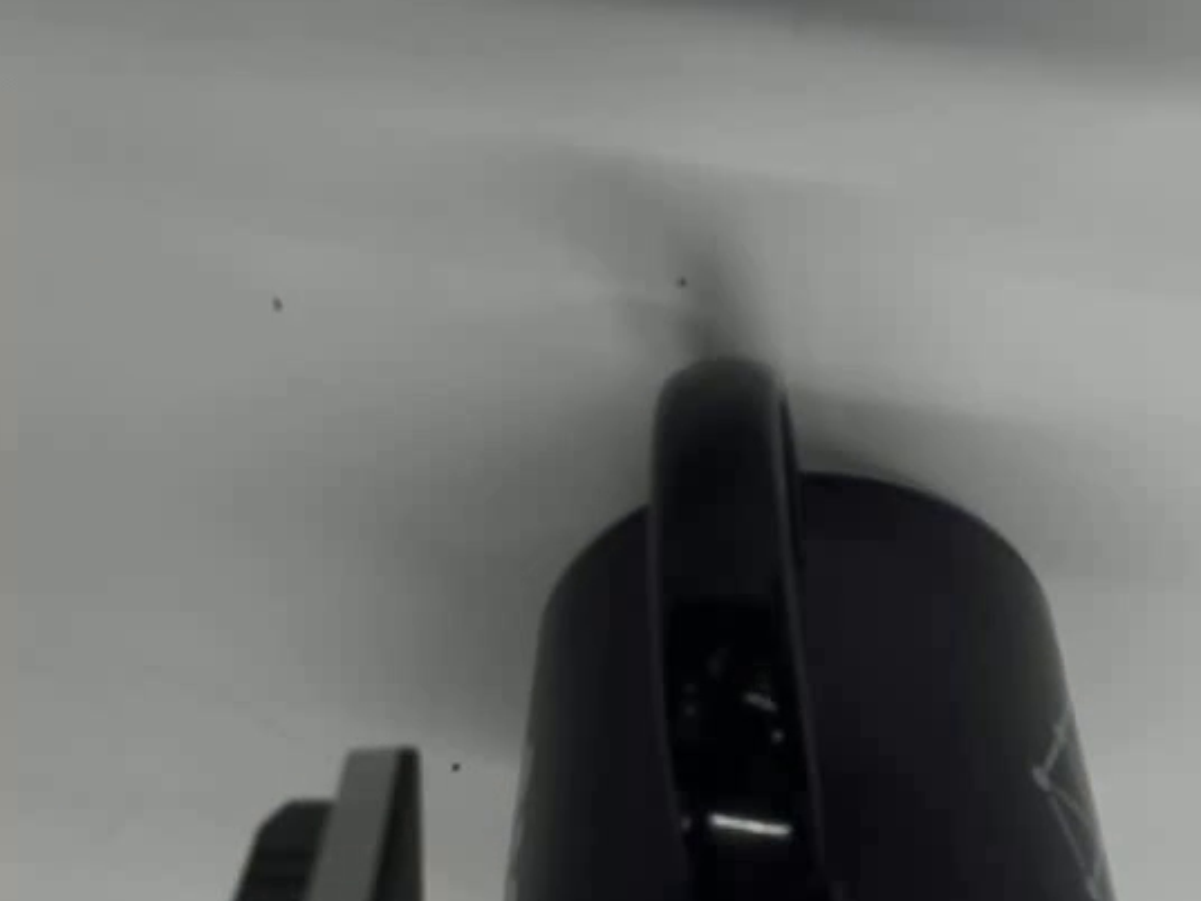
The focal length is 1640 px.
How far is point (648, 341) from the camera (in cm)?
23.4
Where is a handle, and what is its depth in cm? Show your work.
Pixel: (729, 480)
Endpoints: (662, 704), (805, 691)
Size in the image = √((805 − 662)² + (704 − 691)²) = 144 px
Real size ≈ 1.5 cm
Depth = focal length × real size ÷ size in the image = 1640 × 1.5 ÷ 144 = 17.1 cm
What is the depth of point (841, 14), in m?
0.20
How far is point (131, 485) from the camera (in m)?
0.26
